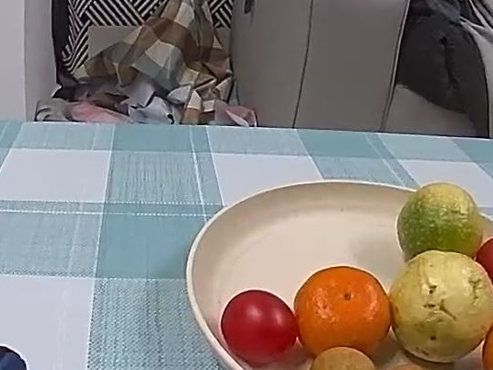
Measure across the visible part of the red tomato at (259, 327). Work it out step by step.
Actual size: about 3.1 cm
Endpoints: (231, 300), (285, 353)
Size in the image = sqrt((285 - 231)^2 + (353 - 300)^2) = 76 px
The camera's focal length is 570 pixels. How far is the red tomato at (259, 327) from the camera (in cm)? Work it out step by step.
Depth = focal length * actual size / size in the image = 570 * 3.1 / 76 = 23.2 cm
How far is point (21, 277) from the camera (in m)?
0.265
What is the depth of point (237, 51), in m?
1.480
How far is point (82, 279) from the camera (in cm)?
27.1
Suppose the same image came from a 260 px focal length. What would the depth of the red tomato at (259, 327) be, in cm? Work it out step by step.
Depth = focal length * actual size / size in the image = 260 * 3.1 / 76 = 10.6 cm
